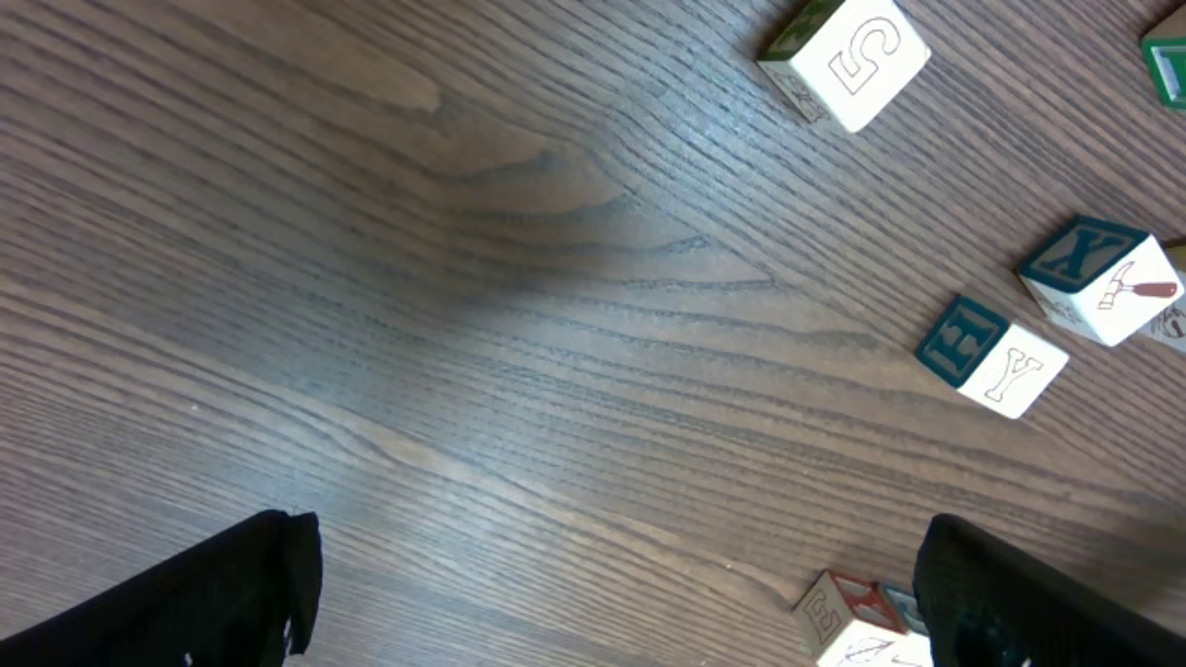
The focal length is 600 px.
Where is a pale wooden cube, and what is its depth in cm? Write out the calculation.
Position in the image: (1101, 280)
Edges: (1063, 230), (1142, 326)
Size in the image = sqrt((1142 - 1063)^2 + (326 - 230)^2) = 124 px
True size: about 4.2 cm
Depth = focal length * true size / size in the image = 600 * 4.2 / 124 = 20.3 cm
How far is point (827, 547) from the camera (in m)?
0.28
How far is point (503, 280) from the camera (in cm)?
21.3
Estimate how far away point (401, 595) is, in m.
0.27
